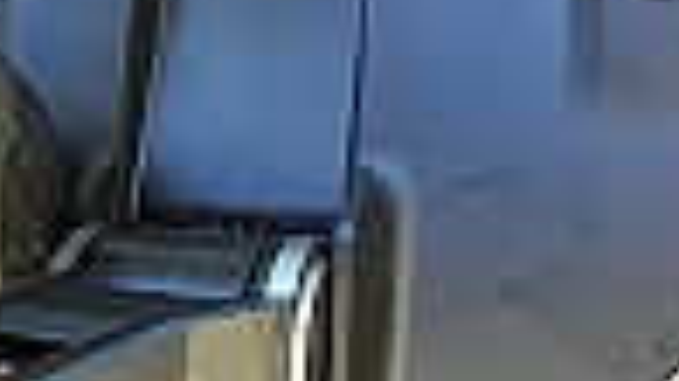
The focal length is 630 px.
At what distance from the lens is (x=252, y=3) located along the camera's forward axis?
0.48 meters

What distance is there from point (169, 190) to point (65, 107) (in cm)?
11.2

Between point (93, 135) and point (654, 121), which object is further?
point (93, 135)

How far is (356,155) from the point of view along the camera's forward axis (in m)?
0.42

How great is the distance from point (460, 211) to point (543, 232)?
1.91 inches

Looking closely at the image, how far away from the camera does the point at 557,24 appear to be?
0.41 meters

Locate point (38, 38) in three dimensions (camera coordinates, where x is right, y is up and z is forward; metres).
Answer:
(-0.254, 0.130, 0.505)

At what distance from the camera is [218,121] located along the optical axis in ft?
1.60

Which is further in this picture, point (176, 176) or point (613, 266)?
point (176, 176)

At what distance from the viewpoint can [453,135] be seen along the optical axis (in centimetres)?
41.6

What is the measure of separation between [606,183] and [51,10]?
1.428 feet

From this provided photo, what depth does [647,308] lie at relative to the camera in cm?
37.5

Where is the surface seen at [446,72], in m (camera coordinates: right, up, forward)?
(0.067, 0.076, 0.423)

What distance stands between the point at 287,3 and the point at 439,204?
189 millimetres

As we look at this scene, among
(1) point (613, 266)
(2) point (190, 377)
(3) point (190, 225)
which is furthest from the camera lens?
(3) point (190, 225)

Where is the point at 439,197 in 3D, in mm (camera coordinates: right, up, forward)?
(61, -5, 408)

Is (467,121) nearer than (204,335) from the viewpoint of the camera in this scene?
No

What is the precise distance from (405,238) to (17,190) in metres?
0.24

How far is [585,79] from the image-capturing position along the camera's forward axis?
0.40m

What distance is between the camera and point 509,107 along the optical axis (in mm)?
411

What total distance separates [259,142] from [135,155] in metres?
0.11

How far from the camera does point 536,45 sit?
1.355 ft

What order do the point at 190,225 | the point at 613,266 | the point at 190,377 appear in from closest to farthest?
the point at 190,377 → the point at 613,266 → the point at 190,225
